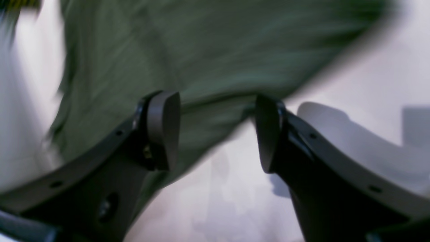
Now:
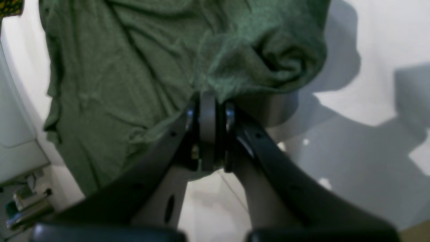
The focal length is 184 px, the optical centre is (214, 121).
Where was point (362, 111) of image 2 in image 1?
[377, 74]
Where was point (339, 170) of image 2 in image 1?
[357, 142]
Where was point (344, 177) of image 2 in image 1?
[362, 150]
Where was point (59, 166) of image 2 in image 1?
hidden
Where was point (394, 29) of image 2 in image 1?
out of view
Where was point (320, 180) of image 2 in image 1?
hidden
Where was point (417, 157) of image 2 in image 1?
out of view
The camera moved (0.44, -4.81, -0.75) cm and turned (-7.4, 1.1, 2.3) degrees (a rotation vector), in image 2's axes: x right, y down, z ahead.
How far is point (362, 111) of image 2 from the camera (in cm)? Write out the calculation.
In image 1: (377, 74)
Lens distortion: small
Corrected for the turn = (377, 74) rotated by (7.4, -1.1, -2.3) degrees = (375, 42)
Parallax in y = 42 - 111 = -69 px
Pixels from centre = 42 - 121 = -79 px
Depth = (focal length * move down - pixels from centre * move ahead) / parallax = (184 * (-4.81) - (-79) * (-0.75)) / (-69) = (-885.04 - 59.25) / (-69) = -944.29 / (-69) = 13.7 cm
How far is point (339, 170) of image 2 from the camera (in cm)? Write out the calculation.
In image 1: (357, 142)
Lens distortion: small
Corrected for the turn = (357, 142) rotated by (7.4, -1.1, -2.3) degrees = (351, 112)
Parallax in y = 112 - 170 = -58 px
Pixels from centre = 112 - 121 = -9 px
Depth = (focal length * move down - pixels from centre * move ahead) / parallax = (184 * (-4.81) - (-9) * (-0.75)) / (-58) = (-885.04 - 6.75) / (-58) = -891.79 / (-58) = 15.4 cm
